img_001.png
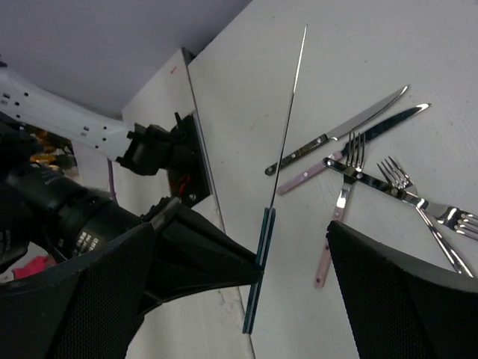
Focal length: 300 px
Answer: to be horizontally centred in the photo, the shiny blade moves left.
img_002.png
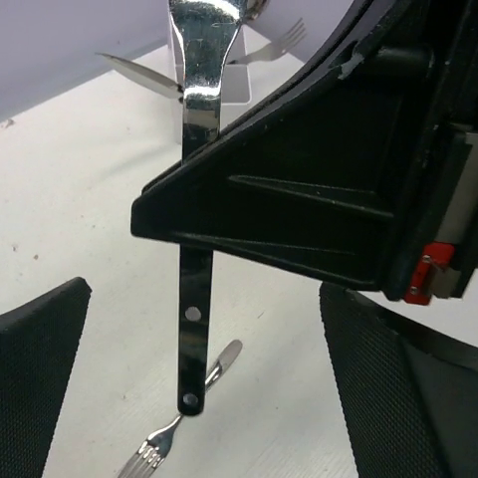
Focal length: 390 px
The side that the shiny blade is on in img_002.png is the left.
